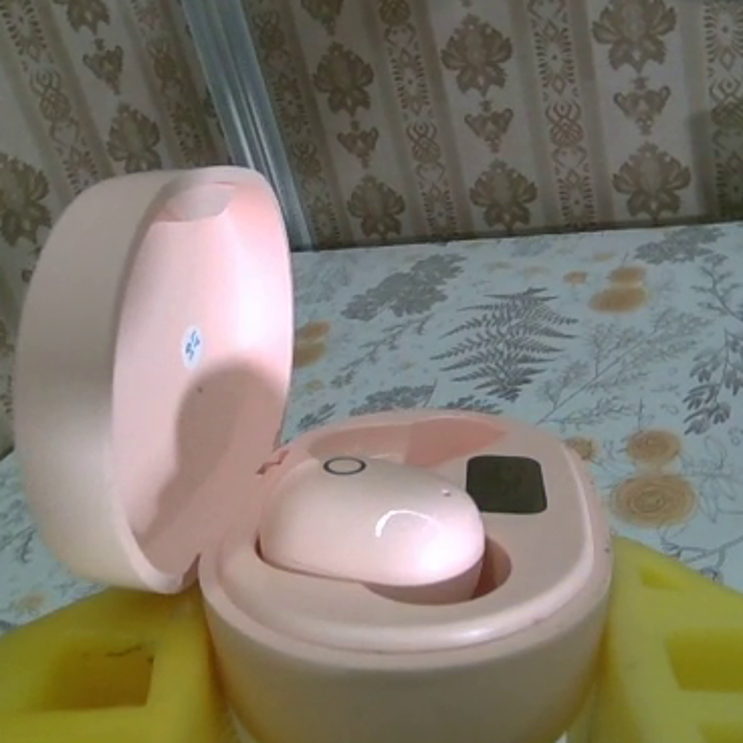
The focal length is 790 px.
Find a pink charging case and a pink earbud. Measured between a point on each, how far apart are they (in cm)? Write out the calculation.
Pink charging case: at (158, 322), depth ≈ 8.2 cm
Pink earbud: at (378, 523), depth ≈ 6.8 cm
Offset in the image plane ≈ 2.9 cm
Depth offset = 8.2 - 6.8 = 1.4 cm
Distance = √(offset in the image plane² + depth offset²) = √(2.9² + 1.4²) = 3.2 cm
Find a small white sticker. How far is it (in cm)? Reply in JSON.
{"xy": [194, 344], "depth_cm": 9.0}
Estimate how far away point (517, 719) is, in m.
0.06
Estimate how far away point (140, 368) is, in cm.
7.7
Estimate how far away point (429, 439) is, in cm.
9.8
